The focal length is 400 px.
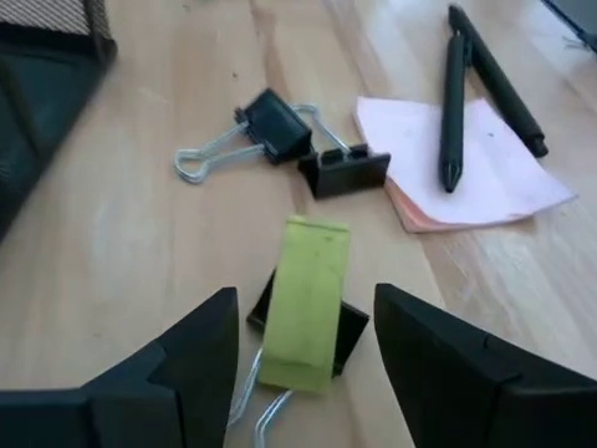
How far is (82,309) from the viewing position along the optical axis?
116 mm

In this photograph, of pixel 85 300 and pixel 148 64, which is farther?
pixel 148 64

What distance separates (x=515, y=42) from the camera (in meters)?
0.275

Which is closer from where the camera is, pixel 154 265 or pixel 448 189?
pixel 154 265

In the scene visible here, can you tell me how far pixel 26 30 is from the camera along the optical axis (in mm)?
186

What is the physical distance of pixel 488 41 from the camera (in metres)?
0.270

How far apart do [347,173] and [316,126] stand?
0.039m

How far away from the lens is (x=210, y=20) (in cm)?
22.9

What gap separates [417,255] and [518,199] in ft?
0.189

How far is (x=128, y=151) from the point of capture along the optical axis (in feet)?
0.516

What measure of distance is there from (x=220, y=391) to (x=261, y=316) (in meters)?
0.043

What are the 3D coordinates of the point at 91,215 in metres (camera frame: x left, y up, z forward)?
(0.073, 0.003, 0.136)

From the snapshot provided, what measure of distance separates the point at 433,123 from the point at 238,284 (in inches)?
5.07

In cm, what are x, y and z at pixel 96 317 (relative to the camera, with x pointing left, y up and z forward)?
(6.0, -2.8, 11.5)

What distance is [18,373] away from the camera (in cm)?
10.2

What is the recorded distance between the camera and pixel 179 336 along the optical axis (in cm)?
7.4

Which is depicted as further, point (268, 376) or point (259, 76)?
point (259, 76)
